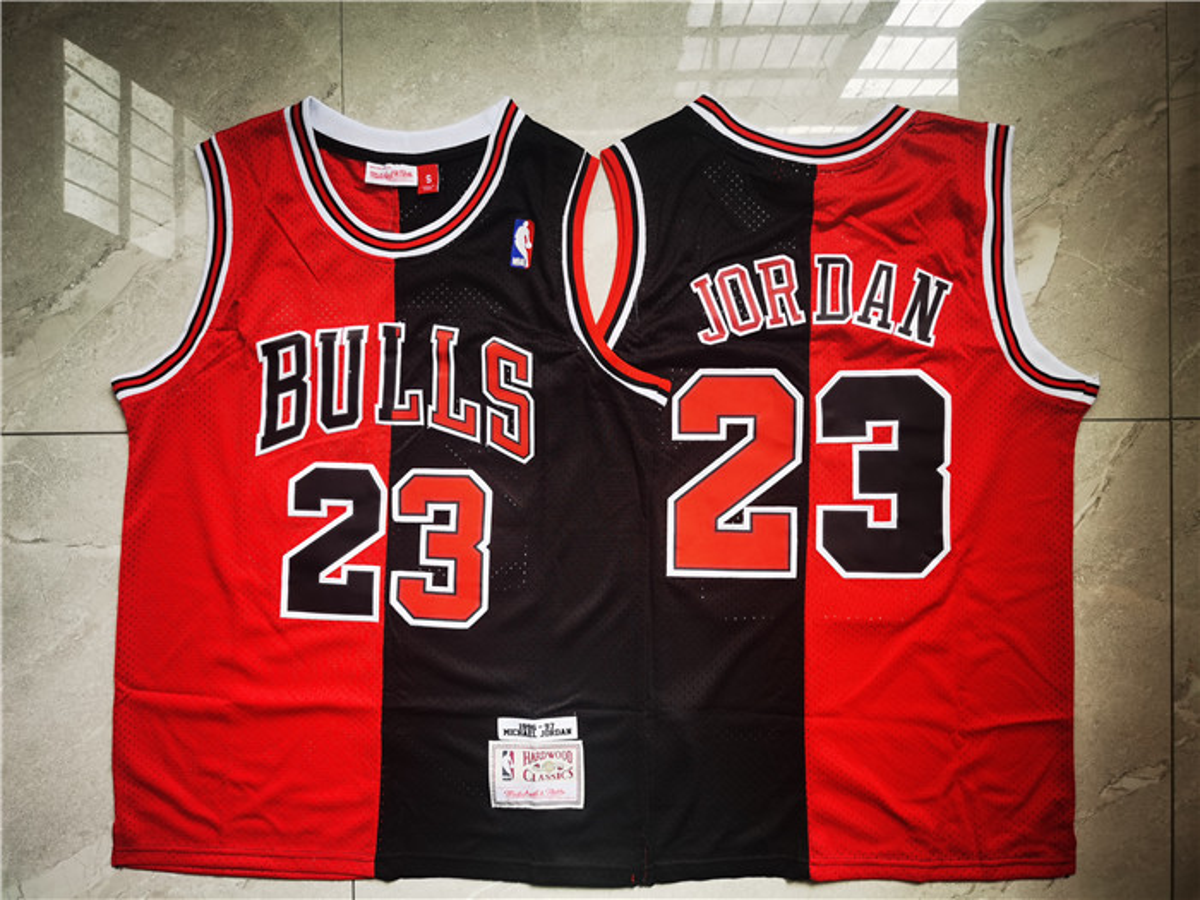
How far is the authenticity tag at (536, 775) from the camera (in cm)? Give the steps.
Opposite edges: (488, 775), (584, 775)
Real size ≈ 9.3 cm
Size in the image = 584 - 488 = 96 px
Focal length ≈ 940 px
Distance = focal length × real size / size in the image = 940 × 9.3 / 96 = 91.1 cm
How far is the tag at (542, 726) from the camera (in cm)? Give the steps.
Opposite edges: (496, 729), (578, 728)
Real size ≈ 7.9 cm
Size in the image = √((578 - 496)² + (729 - 728)²) = 82 px
Distance = focal length × real size / size in the image = 940 × 7.9 / 82 = 90.6 cm
